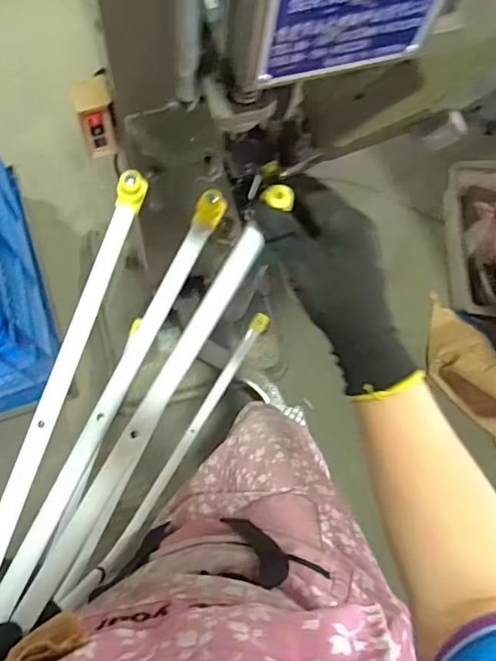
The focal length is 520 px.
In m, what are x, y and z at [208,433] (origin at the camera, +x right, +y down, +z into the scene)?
(-0.106, 0.263, 1.312)

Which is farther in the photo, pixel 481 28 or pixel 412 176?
pixel 412 176

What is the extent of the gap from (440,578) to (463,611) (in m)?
0.020

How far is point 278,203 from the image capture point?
1.204 feet

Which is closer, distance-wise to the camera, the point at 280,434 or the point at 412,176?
the point at 280,434

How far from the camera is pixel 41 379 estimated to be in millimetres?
1167

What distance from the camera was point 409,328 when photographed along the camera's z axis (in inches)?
73.15

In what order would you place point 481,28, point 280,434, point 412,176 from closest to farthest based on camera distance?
point 481,28, point 280,434, point 412,176

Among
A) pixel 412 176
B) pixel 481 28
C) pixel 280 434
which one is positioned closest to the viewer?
pixel 481 28

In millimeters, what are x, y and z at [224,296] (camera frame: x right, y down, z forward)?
(-19, -24, 379)

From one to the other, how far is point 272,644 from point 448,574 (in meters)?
0.150

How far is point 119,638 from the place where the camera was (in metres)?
0.266

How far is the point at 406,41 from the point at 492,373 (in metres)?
1.246

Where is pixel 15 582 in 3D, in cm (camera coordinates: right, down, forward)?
(-16.3, 17.6, 34.5)

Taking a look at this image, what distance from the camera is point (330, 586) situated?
484 millimetres

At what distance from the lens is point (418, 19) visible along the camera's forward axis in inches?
8.25

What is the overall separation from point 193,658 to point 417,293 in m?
1.732

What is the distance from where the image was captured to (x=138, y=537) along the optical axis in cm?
72.4

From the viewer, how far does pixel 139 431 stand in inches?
14.10

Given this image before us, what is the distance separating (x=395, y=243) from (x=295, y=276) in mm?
1536

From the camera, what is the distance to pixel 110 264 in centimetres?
39.8

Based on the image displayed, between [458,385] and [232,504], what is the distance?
1084 millimetres
